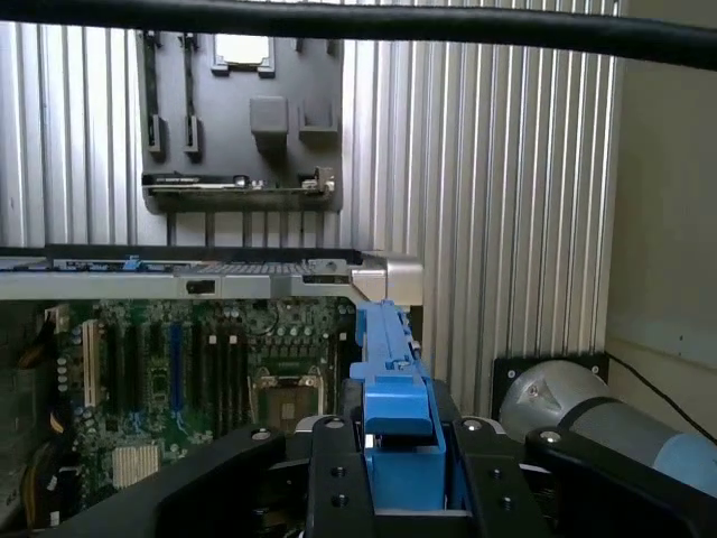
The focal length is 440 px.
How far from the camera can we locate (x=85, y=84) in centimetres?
43.7

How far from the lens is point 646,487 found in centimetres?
8.4

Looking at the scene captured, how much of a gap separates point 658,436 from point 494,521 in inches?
16.93

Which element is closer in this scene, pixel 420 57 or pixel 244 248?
pixel 244 248

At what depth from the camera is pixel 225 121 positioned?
0.457 meters

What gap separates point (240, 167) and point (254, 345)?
190mm

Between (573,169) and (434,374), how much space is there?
1.009 feet

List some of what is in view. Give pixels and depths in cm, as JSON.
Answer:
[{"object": "green motherboard", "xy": [214, 359], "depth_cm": 46.9}, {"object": "disk", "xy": [392, 382], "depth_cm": 12.3}]

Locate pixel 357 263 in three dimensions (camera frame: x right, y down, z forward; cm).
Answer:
(0.0, -1.0, 46.0)

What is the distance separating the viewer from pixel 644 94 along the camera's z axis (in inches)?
42.51

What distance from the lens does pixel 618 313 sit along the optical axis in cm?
125.4

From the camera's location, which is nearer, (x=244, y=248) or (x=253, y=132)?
(x=253, y=132)

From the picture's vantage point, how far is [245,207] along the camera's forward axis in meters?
0.467

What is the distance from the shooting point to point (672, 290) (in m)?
1.111

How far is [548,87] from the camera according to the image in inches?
20.87

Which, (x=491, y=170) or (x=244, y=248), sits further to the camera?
(x=491, y=170)

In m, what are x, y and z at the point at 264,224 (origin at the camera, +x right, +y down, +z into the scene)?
(-0.102, -0.053, 0.481)

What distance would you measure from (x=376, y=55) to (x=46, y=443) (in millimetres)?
500
